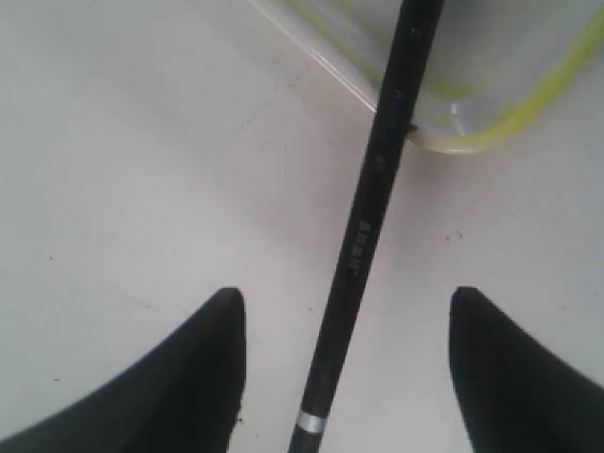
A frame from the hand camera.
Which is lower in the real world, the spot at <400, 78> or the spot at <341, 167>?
spot at <341, 167>
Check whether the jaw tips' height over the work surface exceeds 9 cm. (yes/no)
no
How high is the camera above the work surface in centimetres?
18.4
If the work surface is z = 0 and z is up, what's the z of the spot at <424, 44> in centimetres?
1.9
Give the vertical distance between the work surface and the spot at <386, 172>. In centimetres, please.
2.2
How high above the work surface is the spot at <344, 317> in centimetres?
2.3
